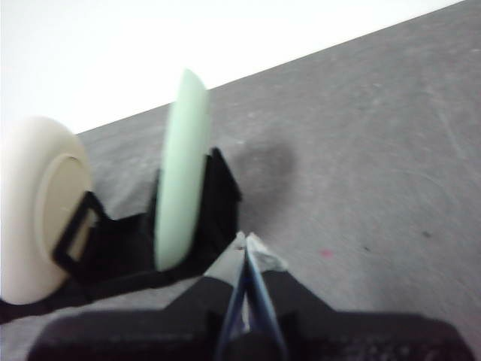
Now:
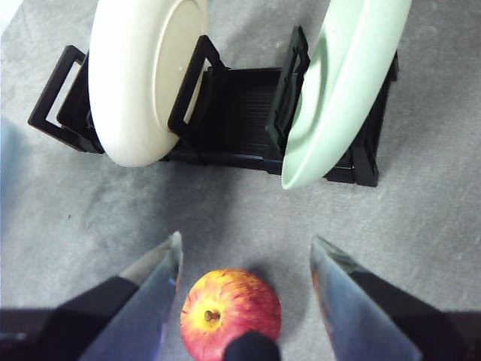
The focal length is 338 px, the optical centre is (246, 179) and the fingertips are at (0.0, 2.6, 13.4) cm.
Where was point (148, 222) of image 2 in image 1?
out of view
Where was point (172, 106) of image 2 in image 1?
[56, 238]
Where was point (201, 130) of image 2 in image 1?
[89, 269]
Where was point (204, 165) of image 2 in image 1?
[90, 302]
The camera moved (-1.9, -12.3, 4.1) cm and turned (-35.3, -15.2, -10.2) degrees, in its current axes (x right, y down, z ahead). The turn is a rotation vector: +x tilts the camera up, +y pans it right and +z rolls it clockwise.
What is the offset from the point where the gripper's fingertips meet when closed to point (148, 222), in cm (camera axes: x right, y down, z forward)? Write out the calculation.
Same point in image 1: out of view, so can't triangulate
Estimated depth ≈ 37.6 cm
Right of the camera = (x - centre x) · depth / focal length = (148 - 246) · 37.6 / 338 = -10.9 cm
Down from the camera = (y - centre y) · depth / focal length = (222 - 179) · 37.6 / 338 = 4.8 cm
Offset = (right, down, depth) - fingertips = (-10.9, 4.8, 37.6) - (0.0, 2.6, 13.4) = (-10.9, 2.2, 24.2) cm
Would the fingertips close on that exact spot? no
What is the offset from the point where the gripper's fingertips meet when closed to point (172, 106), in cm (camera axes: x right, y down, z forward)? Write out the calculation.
Same point in image 1: (56, 238)
Lens distortion: small
With the camera's turn undone = (56, 238) rotated by (35.3, 15.2, 10.2) degrees = (160, -5)
Disparity in y = -5 - 106 = -111 px
Pixels from centre = -5 - 179 = -184 px
Depth = (focal length · move down - pixels from centre · move ahead) / disparity = (338 · (-12.3) - (-184) · 4.1) / (-111) = (-4157.4 - (-754.4)) / (-111) = -3403 / (-111) = 30.7 cm
Right of the camera = (x - centre x) · depth / focal length = (172 - 246) · 30.7 / 338 = -6.7 cm
Down from the camera = (y - centre y) · depth / focal length = (106 - 179) · 30.7 / 338 = -6.6 cm
Offset = (right, down, depth) - fingertips = (-6.7, -6.6, 30.7) - (0.0, 2.6, 13.4) = (-6.7, -9.2, 17.3) cm
Would the fingertips close on that exact spot? no
